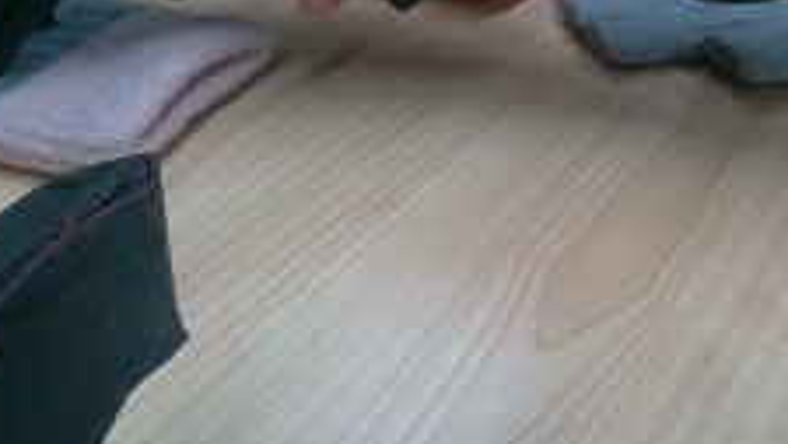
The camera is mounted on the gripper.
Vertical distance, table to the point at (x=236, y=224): 0.0 centimetres
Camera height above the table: 13.0 centimetres
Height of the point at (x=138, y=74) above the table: 1.6 centimetres
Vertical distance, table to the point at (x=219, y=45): 1.7 centimetres
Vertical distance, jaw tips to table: 5.6 centimetres
